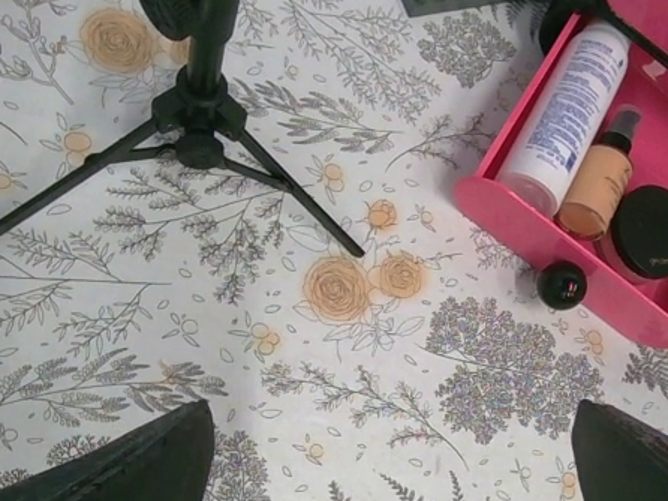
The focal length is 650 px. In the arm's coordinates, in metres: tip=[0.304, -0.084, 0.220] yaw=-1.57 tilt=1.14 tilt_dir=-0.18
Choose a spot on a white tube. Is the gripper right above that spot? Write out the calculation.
White tube: pixel (572, 105)
Where the gripper would land: (253, 458)
Offset right in the image: about 0.173 m
Offset up in the image: about 0.213 m
Image right, in the arm's axes = (cos(yaw), sin(yaw)) = (cos(-1.57), sin(-1.57)) = (0.001, -1.000)
Image up, in the arm's axes = (-sin(yaw), cos(yaw)) = (1.000, 0.001)
Move = offset right * image right + offset up * image up = 0.173 * (0.001, -1.000) + 0.213 * (1.000, 0.001) = (0.213, -0.173) m
New position = tip + move = (0.304, -0.084) + (0.213, -0.173) = (0.517, -0.257) m
Length of the move = sqrt(0.213^2 + (-0.173)^2) = 0.274 m
Lined up (within 0.02 m)? 0.274 >= 0.02, so no
